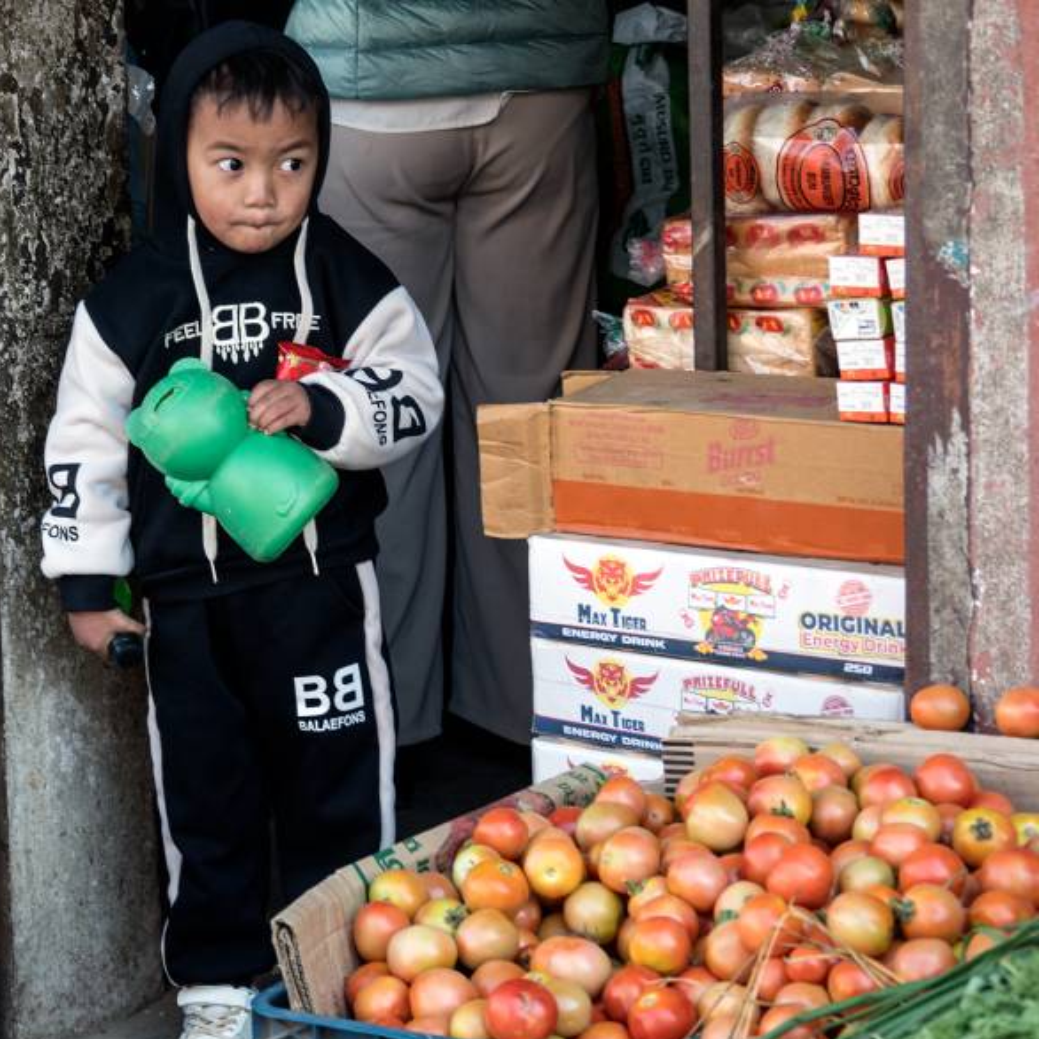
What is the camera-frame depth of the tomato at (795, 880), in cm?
235.9
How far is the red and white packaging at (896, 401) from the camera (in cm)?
305.9
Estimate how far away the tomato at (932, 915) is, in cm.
228.1
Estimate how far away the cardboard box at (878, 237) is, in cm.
303.7
